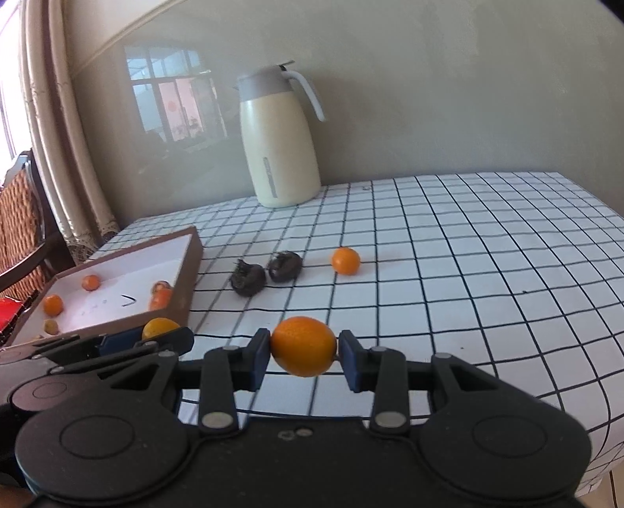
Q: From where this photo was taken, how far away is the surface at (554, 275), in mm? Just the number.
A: 242
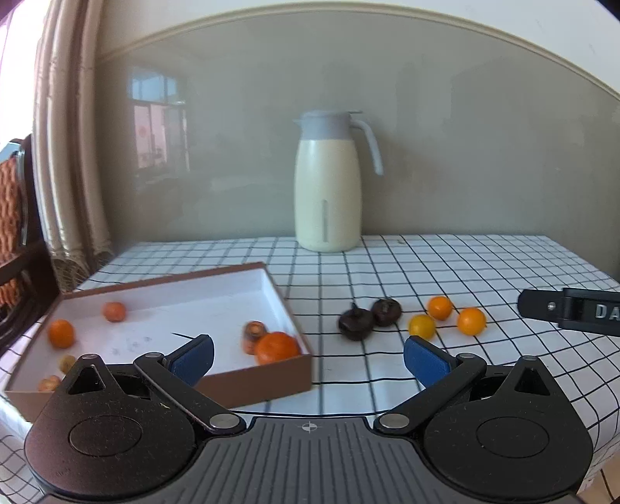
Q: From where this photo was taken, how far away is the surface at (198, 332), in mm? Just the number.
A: 326
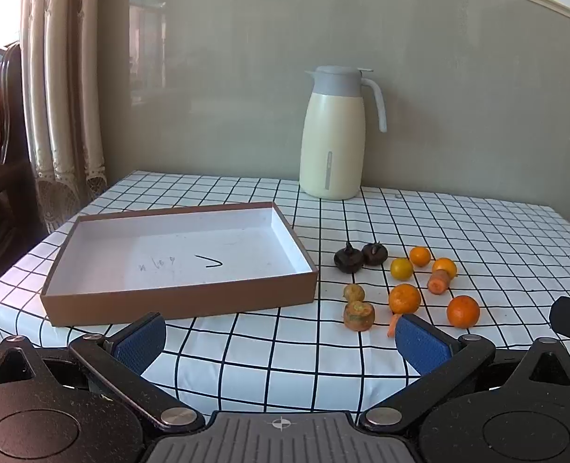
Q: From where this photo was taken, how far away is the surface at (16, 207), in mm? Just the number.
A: 717
